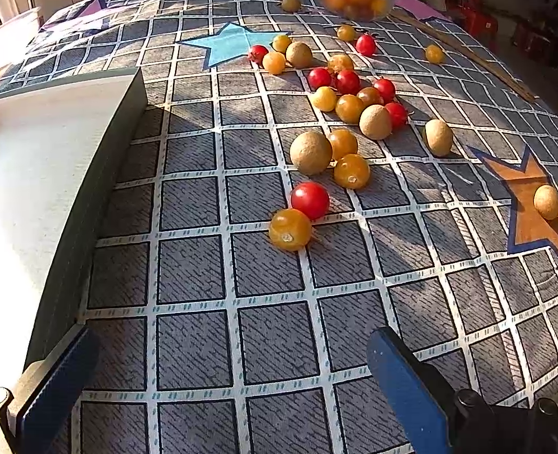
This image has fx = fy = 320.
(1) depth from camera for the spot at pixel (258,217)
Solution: ~7.1 inches
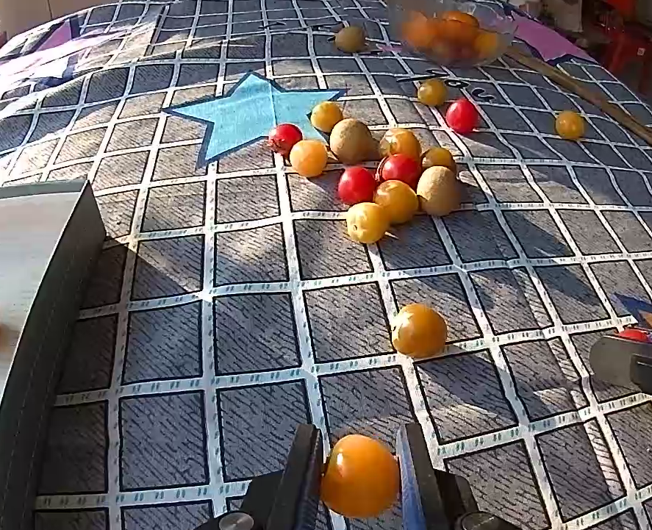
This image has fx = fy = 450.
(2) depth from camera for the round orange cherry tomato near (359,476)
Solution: ~4.0 inches
